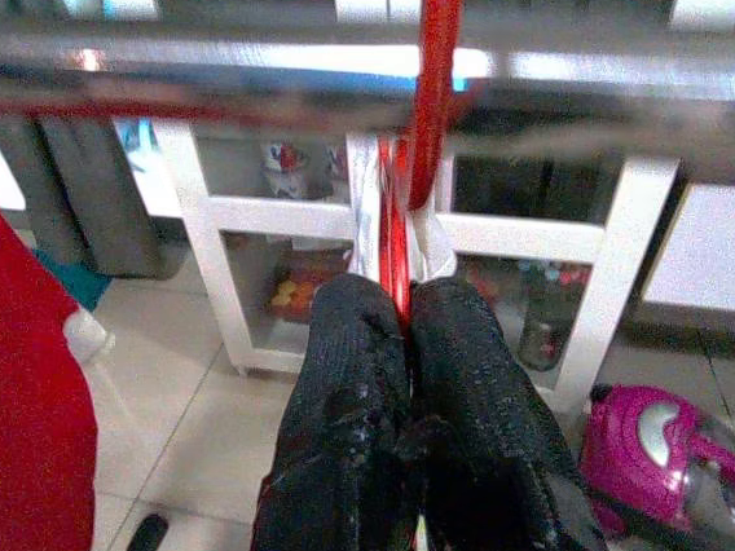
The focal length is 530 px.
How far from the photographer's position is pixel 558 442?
61mm

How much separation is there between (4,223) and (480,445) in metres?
0.48

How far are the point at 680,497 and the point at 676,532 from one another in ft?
0.22

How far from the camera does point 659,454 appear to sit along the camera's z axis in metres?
0.82

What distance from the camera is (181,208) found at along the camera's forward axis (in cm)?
85.0

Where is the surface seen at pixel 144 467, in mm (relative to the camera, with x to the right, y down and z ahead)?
(-432, 372, 1013)

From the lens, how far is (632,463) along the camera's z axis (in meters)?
0.82

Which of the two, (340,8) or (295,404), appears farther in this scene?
(340,8)

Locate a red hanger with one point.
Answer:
(436,127)

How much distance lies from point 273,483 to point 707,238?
2.740 feet

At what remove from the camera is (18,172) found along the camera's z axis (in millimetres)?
1128

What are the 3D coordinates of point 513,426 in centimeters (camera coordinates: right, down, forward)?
(1.7, 1.7, 6.1)

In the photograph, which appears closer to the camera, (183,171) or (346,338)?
(346,338)

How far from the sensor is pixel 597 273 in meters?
0.80

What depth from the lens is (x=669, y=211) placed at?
728 millimetres

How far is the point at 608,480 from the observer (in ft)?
2.76

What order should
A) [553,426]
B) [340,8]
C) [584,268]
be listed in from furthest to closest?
[584,268]
[340,8]
[553,426]

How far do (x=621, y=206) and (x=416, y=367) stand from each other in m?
0.73
